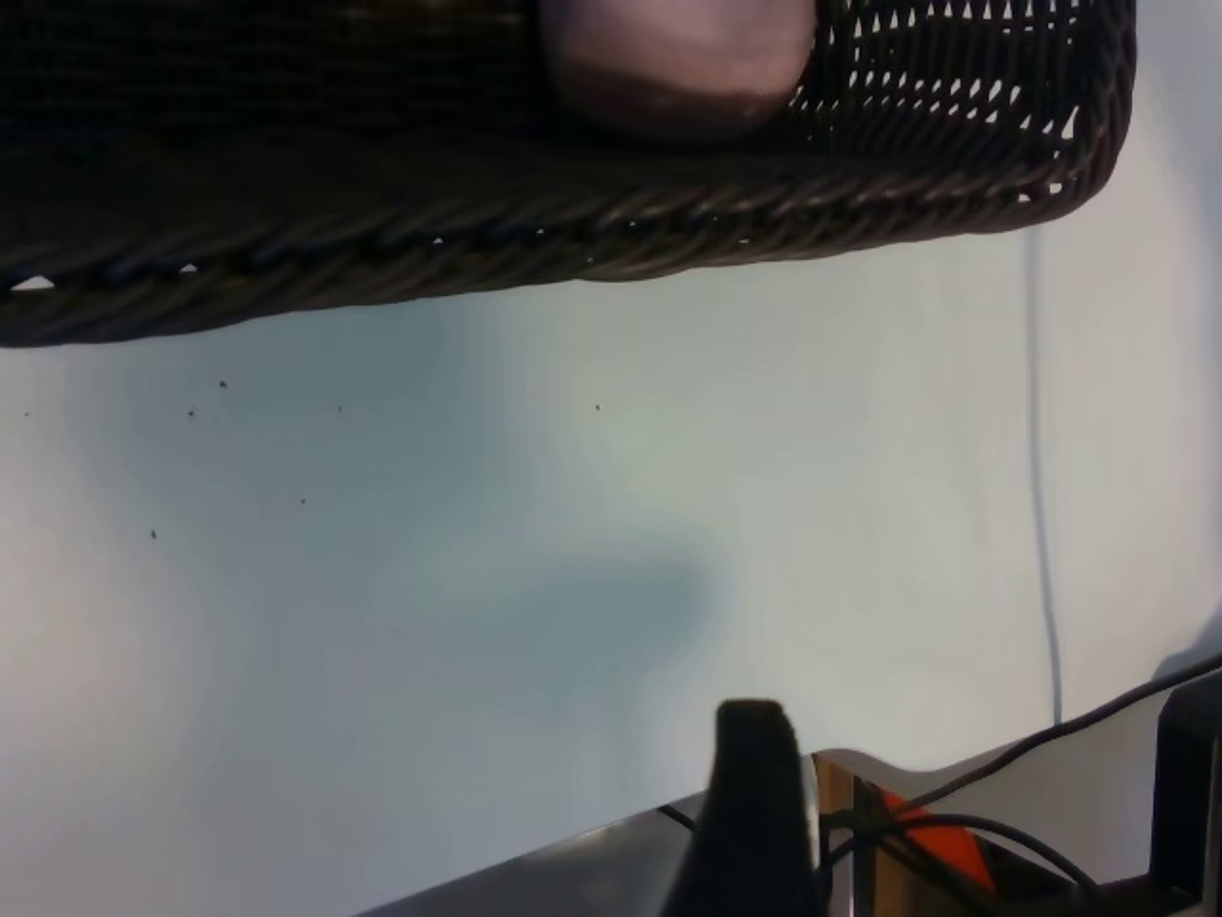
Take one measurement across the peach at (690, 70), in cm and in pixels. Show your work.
Real span ≈ 7.8 cm
Opposite edges: (548, 70), (802, 70)
Apparent span = 802 − 548 = 254 px
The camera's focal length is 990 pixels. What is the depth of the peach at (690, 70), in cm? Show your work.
Distance = focal length × real span / apparent span = 990 × 7.8 / 254 = 30.4 cm
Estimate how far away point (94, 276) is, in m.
0.162
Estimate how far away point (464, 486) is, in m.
0.305
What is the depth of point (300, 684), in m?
0.291
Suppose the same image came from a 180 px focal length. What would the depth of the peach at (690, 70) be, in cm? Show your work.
Distance = focal length × real span / apparent span = 180 × 7.8 / 254 = 5.5 cm
